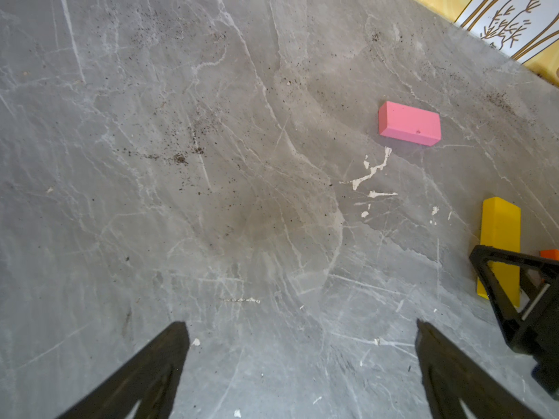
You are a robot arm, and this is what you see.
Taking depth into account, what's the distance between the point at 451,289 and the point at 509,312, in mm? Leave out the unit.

39

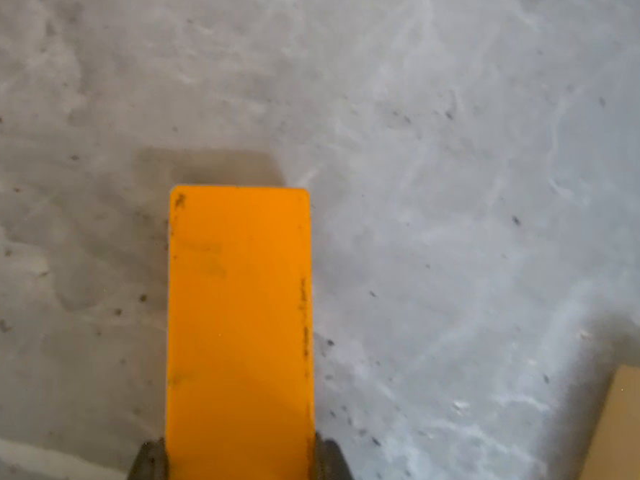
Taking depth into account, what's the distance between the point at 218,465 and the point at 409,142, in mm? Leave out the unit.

74

